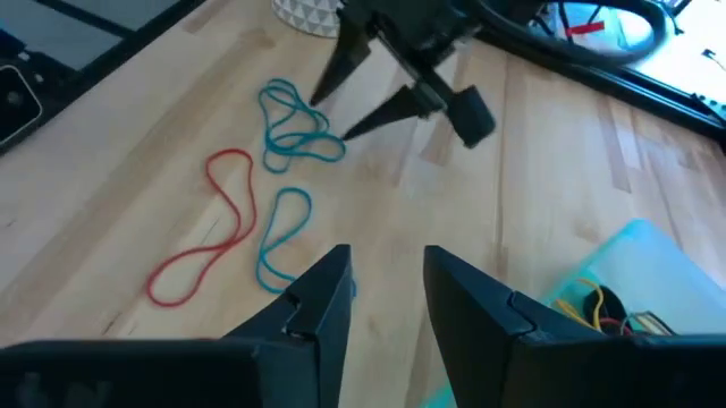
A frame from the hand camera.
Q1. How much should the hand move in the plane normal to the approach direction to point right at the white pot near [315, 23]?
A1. Left: 62 mm; up: 98 mm.

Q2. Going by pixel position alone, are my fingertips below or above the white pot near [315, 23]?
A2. Below.

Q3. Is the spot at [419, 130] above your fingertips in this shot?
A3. Yes.

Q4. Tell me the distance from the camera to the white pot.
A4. About 419 mm.

